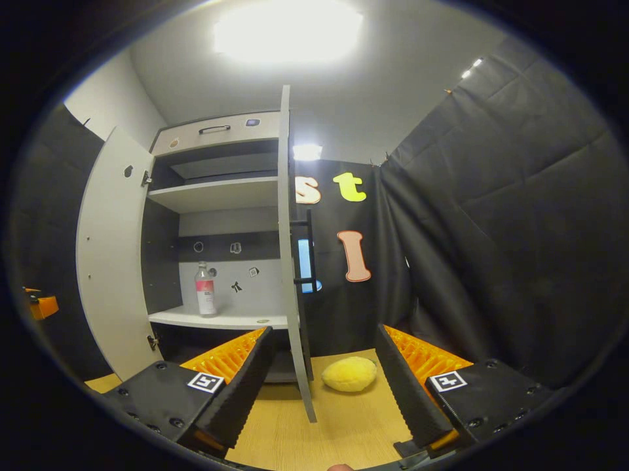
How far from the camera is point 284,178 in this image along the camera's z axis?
0.966ft

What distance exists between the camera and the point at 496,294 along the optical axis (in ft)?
1.658

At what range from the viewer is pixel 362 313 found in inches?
37.85

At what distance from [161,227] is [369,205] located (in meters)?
1.133

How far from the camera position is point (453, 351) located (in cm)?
65.5

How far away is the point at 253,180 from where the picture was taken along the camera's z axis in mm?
564

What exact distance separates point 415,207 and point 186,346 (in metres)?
1.350

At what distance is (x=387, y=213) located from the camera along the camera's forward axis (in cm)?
125.5

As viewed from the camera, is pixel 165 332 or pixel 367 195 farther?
pixel 367 195

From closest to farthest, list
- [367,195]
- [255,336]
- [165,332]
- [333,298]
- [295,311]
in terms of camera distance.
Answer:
[255,336] < [295,311] < [165,332] < [333,298] < [367,195]

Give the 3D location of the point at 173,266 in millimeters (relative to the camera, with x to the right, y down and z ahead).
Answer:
(-553, 134, 679)

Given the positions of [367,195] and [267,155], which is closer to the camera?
[267,155]

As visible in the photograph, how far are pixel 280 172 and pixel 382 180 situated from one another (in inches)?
49.22

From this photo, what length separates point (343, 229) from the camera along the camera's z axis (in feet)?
3.723

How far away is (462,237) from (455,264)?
0.152 metres

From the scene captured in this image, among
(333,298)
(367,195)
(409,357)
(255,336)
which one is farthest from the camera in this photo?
(367,195)

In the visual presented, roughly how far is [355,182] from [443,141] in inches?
27.66

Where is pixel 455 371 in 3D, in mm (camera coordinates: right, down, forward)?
(63, 70, 59)

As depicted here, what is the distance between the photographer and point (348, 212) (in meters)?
1.203

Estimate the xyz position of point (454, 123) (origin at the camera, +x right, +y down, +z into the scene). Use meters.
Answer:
(0.584, -0.551, 0.619)

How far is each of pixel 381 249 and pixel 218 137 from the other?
1019 mm

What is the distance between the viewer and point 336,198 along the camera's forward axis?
1.239 m

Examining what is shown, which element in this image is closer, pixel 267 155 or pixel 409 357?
pixel 409 357
